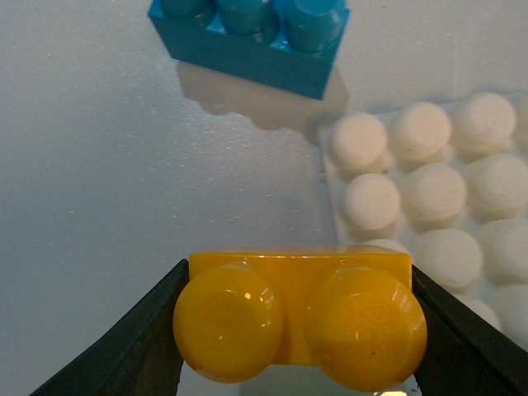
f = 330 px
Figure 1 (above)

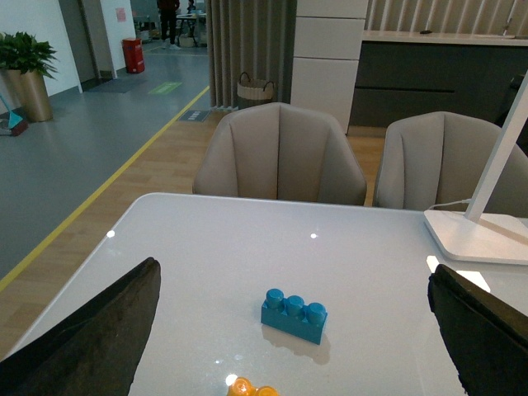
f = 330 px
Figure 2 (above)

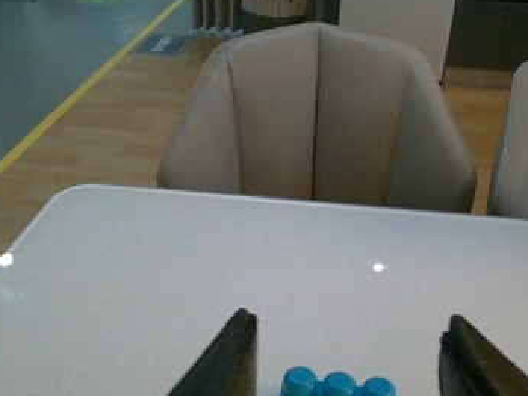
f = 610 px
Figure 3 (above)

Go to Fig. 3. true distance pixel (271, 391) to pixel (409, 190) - 48.3 cm
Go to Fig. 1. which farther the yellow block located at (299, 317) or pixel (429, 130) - Pixel (429, 130)
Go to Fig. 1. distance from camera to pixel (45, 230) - 18.6 cm
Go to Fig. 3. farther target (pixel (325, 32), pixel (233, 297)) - Pixel (325, 32)
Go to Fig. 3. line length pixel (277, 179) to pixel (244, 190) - 5.9 cm
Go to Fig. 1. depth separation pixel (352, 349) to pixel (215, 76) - 12.8 cm
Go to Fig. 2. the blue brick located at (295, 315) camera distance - 46.5 cm
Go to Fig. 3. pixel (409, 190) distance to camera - 92.9 cm
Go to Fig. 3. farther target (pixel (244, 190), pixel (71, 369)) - Pixel (244, 190)
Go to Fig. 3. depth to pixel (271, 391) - 54.1 cm
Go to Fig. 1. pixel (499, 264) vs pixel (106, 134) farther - Pixel (106, 134)
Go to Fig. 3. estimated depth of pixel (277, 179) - 97.1 cm
